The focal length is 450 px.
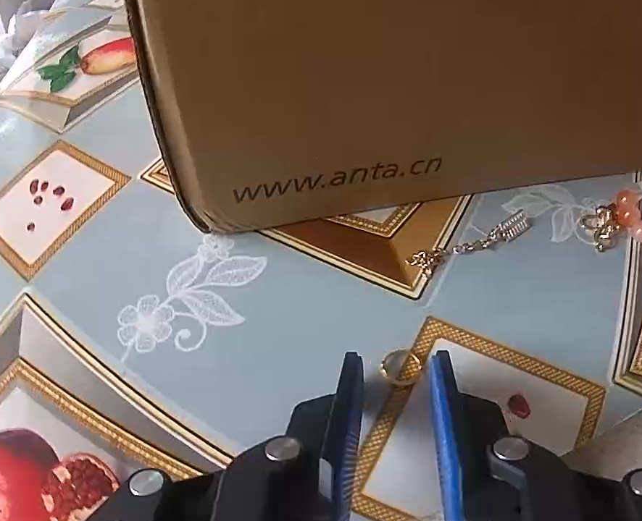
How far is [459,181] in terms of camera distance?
171 millimetres

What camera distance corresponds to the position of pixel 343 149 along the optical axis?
0.477ft

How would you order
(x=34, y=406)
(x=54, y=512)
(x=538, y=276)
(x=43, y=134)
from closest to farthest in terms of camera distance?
(x=54, y=512)
(x=34, y=406)
(x=538, y=276)
(x=43, y=134)

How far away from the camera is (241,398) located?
13.1 centimetres

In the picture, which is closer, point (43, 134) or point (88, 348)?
point (88, 348)

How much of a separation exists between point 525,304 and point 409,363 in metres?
0.049

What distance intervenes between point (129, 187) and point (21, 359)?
9.0 centimetres

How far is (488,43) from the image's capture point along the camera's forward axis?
118mm

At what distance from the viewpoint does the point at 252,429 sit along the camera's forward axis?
0.125 meters

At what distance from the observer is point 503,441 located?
7.5 cm

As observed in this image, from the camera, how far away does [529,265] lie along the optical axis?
0.514 ft

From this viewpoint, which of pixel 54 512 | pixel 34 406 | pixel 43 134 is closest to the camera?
pixel 54 512

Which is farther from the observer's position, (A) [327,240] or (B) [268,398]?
(A) [327,240]

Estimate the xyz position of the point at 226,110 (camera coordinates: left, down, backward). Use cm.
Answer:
(2.9, -4.3, -12.4)

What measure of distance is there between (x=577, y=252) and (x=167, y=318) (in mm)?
160

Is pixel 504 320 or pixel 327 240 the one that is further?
pixel 327 240

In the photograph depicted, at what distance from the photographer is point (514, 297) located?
0.149 meters

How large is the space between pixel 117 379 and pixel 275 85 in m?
0.105

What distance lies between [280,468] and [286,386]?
0.059 m

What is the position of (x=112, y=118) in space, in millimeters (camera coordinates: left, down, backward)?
(120, -78, -222)

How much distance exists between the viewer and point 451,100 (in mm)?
136

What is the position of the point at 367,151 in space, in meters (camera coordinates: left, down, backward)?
(-0.015, -0.037, -0.149)

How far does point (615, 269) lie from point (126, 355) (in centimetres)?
19.0
